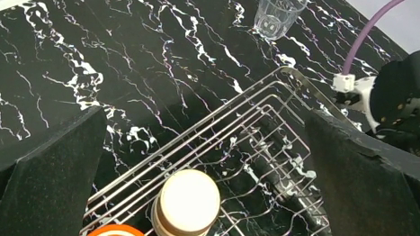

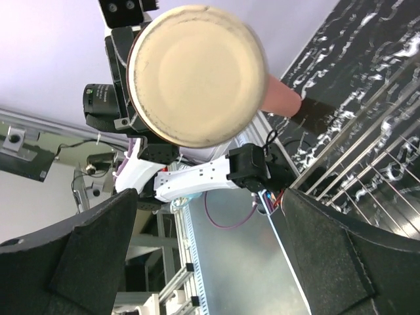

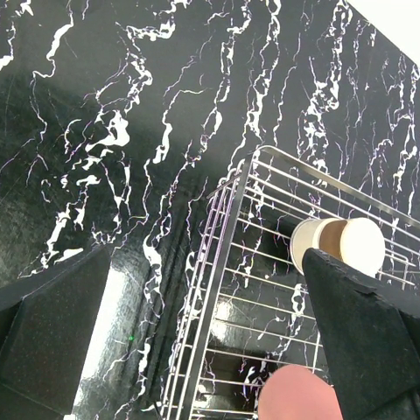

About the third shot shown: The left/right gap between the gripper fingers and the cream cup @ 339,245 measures 139 mm right.
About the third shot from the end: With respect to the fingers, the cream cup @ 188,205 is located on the left.
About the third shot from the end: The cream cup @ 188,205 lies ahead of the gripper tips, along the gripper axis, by 51 mm.
